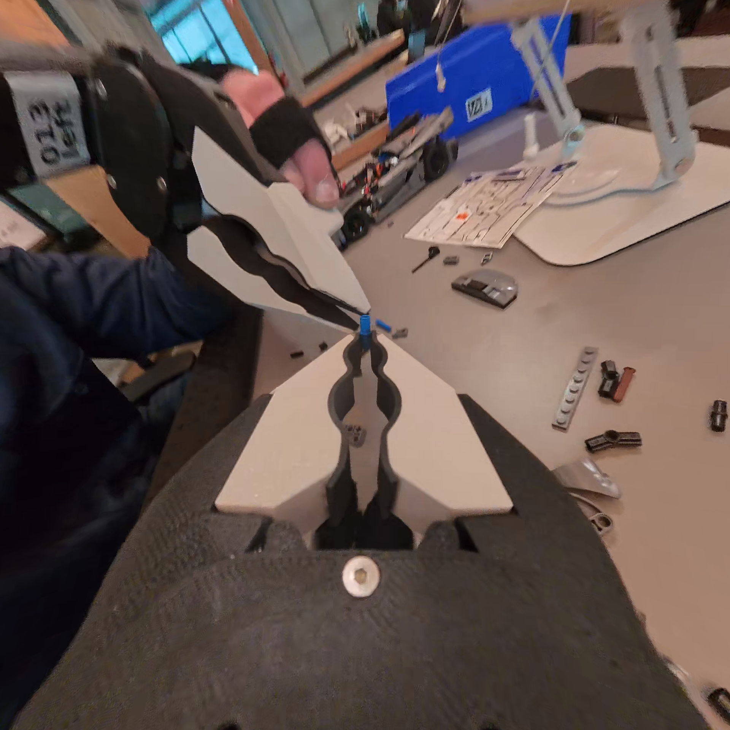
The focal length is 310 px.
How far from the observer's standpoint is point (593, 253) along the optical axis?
25.6 cm

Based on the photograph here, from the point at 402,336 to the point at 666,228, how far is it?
0.22 metres

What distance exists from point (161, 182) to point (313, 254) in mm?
85

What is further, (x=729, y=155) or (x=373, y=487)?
(x=729, y=155)

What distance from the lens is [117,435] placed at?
1.209 ft

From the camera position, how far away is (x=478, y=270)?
30.0 cm

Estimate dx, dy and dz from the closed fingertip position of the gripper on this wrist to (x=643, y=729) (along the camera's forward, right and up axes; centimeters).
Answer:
(-11.6, 3.3, -5.8)

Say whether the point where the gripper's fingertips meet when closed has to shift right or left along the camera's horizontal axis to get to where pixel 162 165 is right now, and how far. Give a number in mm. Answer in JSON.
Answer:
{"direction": "left", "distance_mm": 93}

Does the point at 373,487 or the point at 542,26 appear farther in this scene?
the point at 542,26

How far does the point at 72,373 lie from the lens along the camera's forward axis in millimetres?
314

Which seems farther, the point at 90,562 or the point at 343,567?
the point at 90,562

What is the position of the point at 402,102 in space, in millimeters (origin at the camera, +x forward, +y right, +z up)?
(523, 63, 449)

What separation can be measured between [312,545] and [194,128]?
0.784 ft

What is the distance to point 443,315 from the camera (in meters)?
0.29

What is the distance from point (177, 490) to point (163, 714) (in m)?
0.04

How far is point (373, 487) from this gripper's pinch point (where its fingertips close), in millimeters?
120

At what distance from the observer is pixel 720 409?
0.510 feet

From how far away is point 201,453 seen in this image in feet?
0.25

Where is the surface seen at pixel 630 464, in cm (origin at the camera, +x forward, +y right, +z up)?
(16.1, 14.0, -5.2)

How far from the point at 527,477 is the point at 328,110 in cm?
172.8

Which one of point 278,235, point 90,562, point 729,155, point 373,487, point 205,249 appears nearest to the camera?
point 278,235

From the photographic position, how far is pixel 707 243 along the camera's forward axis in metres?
0.22

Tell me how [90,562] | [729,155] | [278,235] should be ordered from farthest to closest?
[90,562] → [729,155] → [278,235]

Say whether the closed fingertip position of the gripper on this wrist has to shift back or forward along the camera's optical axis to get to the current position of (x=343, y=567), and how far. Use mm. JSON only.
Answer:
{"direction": "back", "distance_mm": 102}

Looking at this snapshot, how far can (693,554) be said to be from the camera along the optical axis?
13.3 centimetres

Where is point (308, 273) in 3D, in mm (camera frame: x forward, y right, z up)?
(135, -25, 40)

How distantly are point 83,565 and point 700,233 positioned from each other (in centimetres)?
59.0
